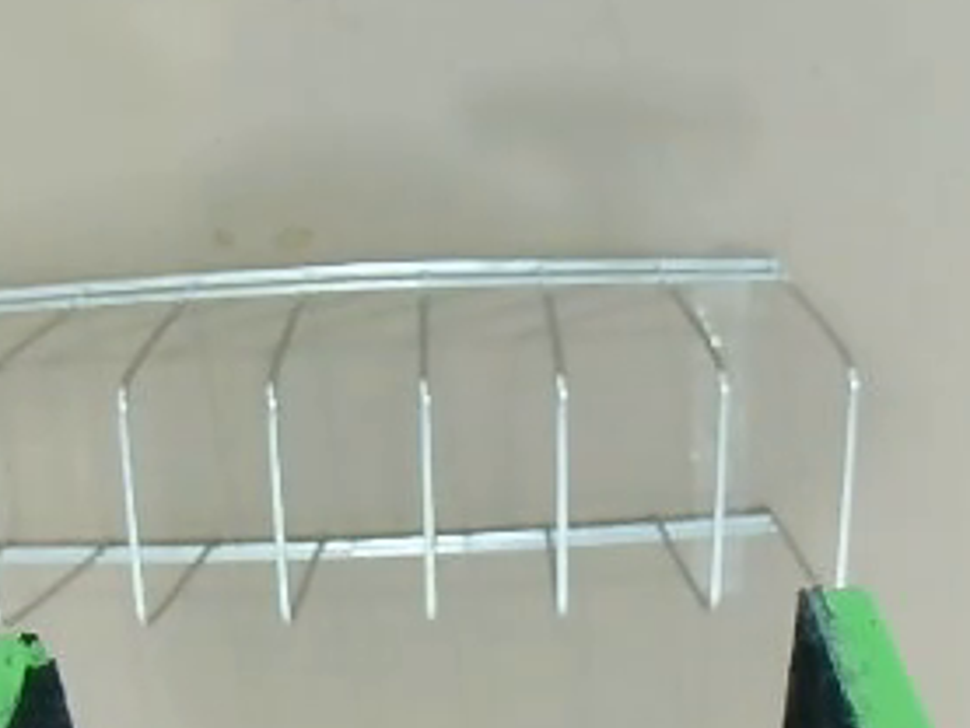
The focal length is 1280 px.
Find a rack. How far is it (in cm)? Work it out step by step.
Location: (432, 418)
Endpoints: (296, 271), (304, 607)
Span in pixels = sqrt((304 - 296)**2 + (607 - 271)**2) = 336 px
Actual span ~ 11.4 cm
Depth = focal length * actual span / span in pixels = 1280 * 11.4 / 336 = 43.4 cm
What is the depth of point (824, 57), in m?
0.383
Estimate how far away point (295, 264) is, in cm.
40.0
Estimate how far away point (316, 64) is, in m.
0.386
